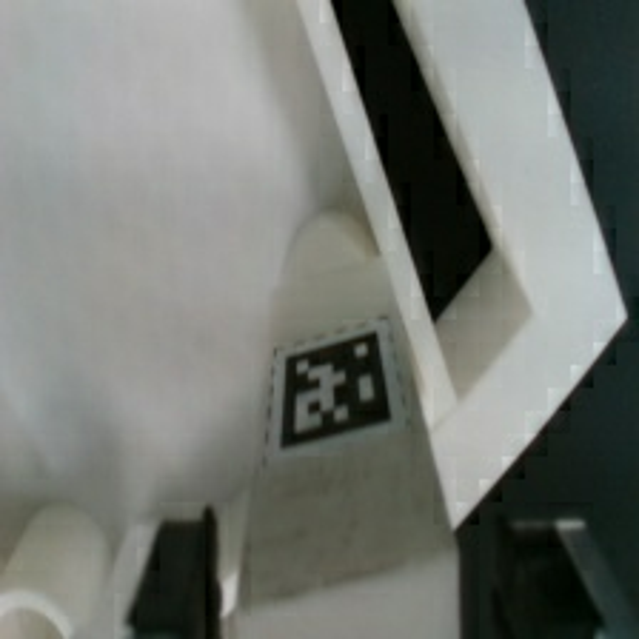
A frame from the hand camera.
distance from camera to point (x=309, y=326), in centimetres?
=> About 10.5 centimetres from the camera.
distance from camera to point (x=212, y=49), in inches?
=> 5.1 inches.
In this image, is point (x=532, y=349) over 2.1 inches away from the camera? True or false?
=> true
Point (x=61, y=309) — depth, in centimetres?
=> The camera is 14.7 centimetres from point (x=61, y=309).
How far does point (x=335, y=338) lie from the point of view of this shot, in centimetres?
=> It's about 10.0 centimetres away.
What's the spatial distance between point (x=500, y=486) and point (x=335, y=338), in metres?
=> approx 0.102 metres
